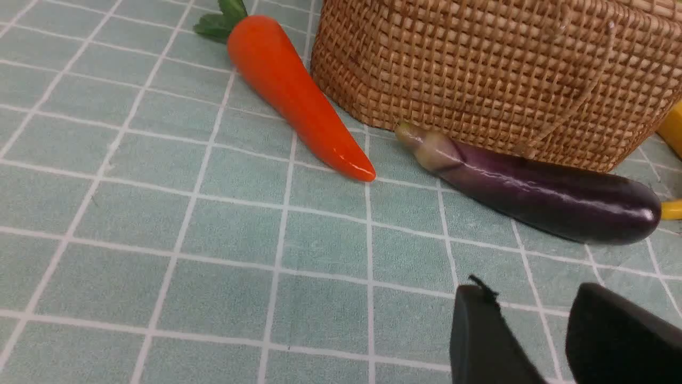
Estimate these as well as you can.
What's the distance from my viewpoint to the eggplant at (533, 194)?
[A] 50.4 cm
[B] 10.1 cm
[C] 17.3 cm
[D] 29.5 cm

D

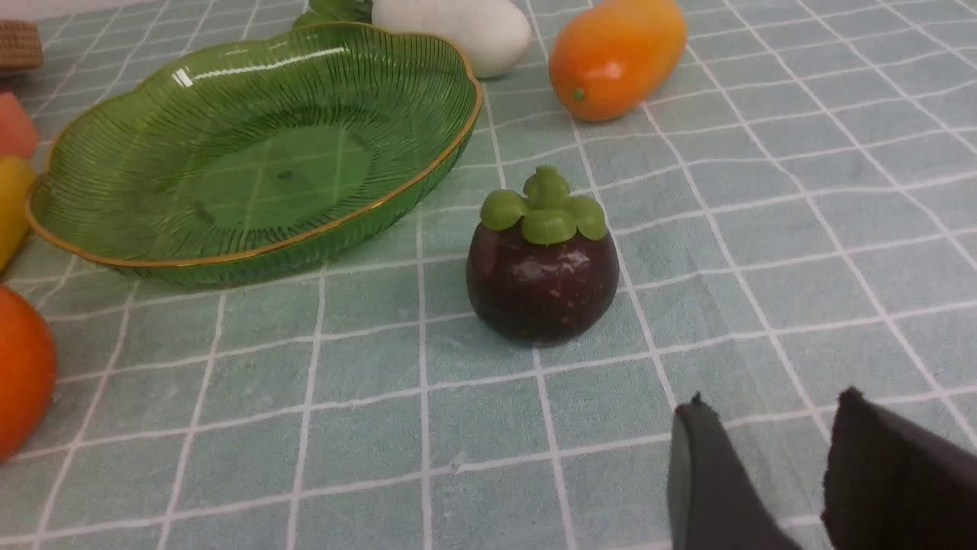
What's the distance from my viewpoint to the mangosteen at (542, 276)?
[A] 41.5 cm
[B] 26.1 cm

B

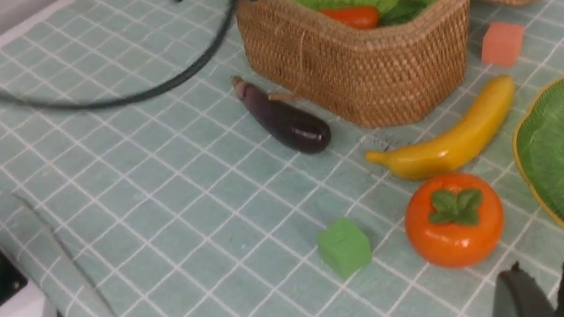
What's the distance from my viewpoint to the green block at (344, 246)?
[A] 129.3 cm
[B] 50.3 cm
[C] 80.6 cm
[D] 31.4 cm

B

